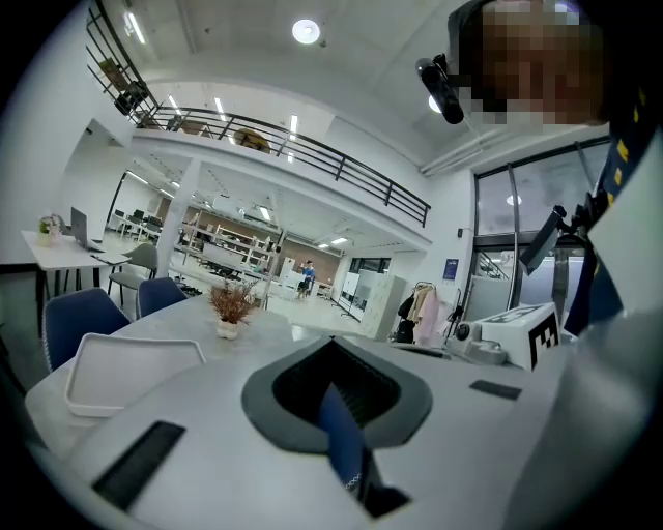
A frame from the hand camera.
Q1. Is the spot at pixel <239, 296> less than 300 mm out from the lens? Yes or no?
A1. No.

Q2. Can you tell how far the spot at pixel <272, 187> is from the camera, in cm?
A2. 311.2

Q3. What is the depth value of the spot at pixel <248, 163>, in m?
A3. 2.411

